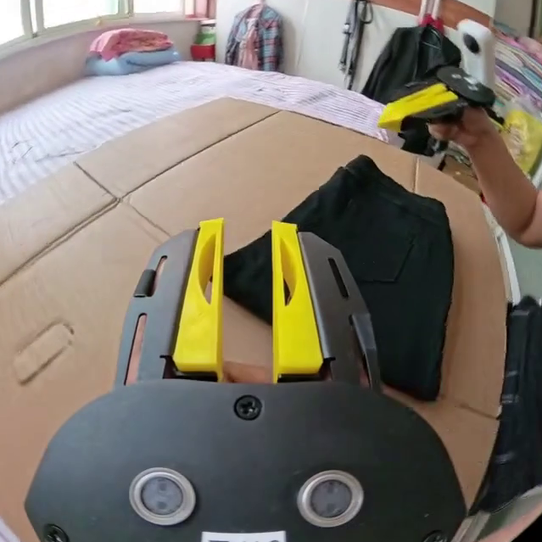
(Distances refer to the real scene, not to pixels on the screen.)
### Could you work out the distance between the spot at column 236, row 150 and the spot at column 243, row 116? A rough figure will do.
12 in

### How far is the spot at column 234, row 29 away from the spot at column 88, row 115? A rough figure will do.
90 in

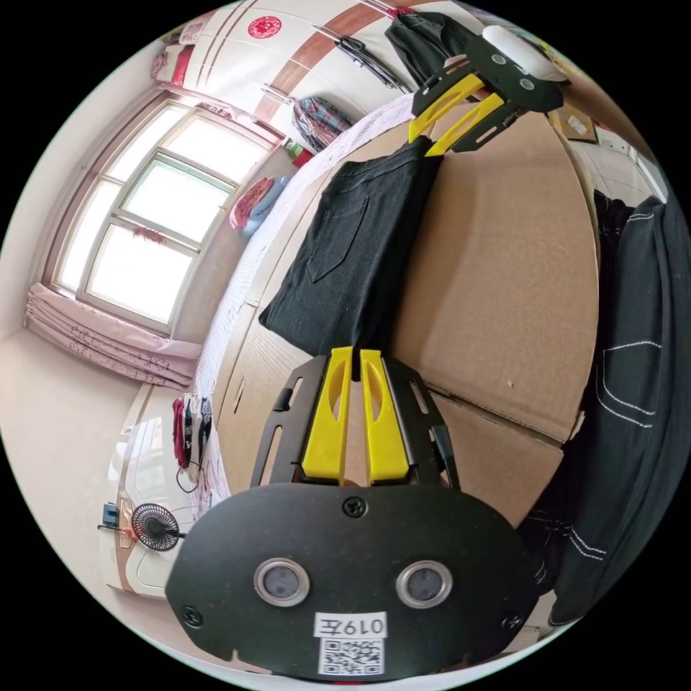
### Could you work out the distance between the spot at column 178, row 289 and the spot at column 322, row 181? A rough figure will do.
111 in

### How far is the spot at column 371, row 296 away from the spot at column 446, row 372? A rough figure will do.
5 in

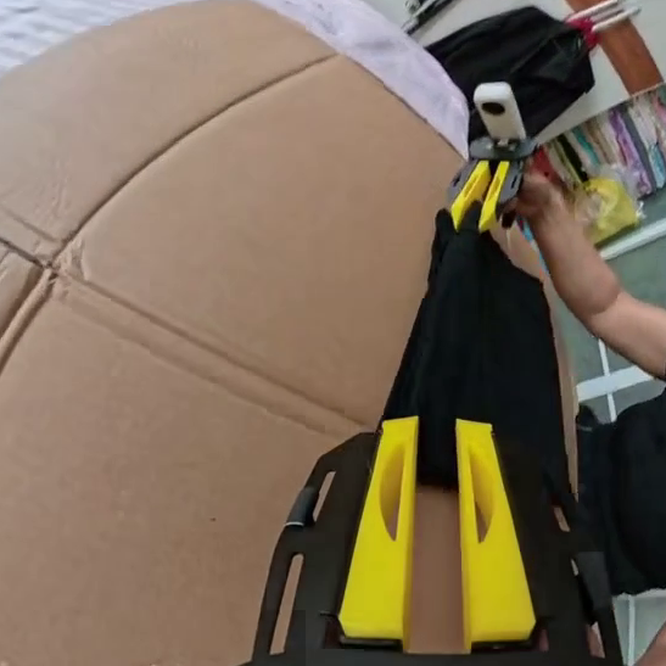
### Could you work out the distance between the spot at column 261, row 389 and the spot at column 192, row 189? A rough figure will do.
8 in

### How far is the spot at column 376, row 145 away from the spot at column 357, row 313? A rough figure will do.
13 in

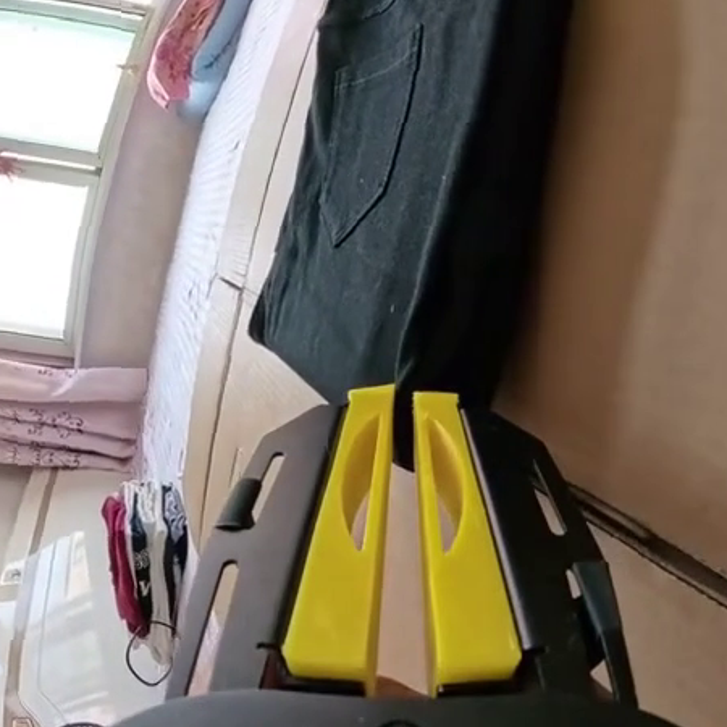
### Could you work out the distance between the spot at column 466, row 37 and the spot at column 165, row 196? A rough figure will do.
116 in

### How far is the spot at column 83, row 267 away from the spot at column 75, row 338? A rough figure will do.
19 in

